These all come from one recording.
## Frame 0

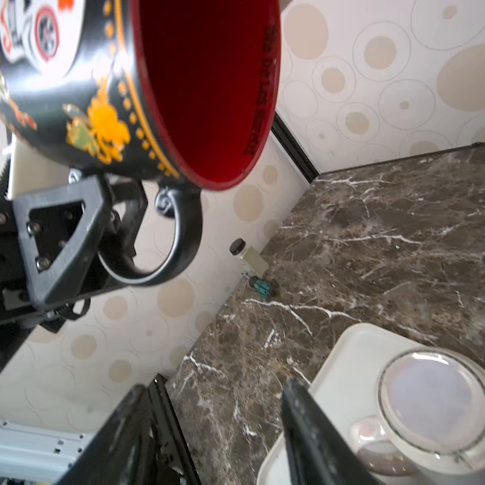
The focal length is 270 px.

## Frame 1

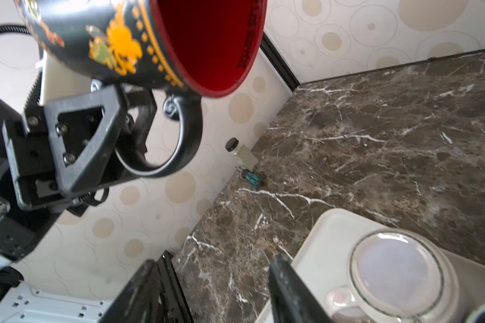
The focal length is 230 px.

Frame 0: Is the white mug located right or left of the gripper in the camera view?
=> right
